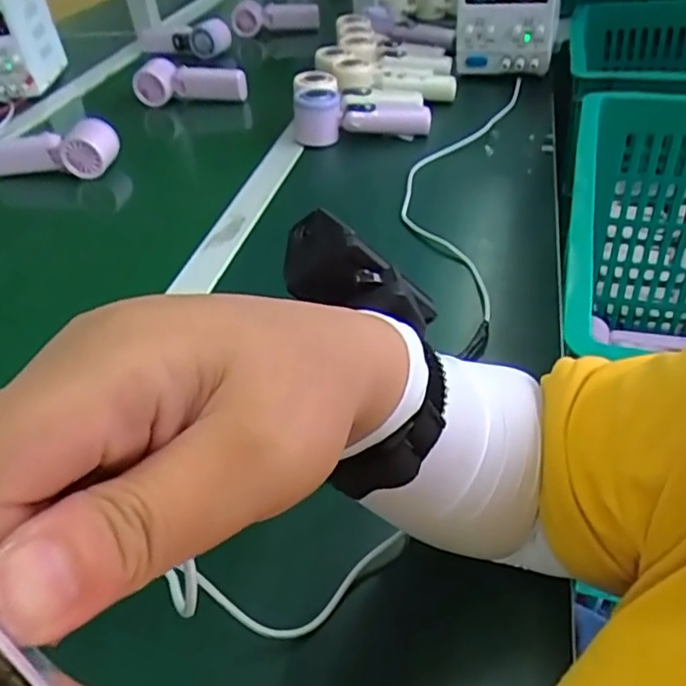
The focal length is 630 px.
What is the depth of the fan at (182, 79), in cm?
98.9
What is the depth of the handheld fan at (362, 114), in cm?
81.8
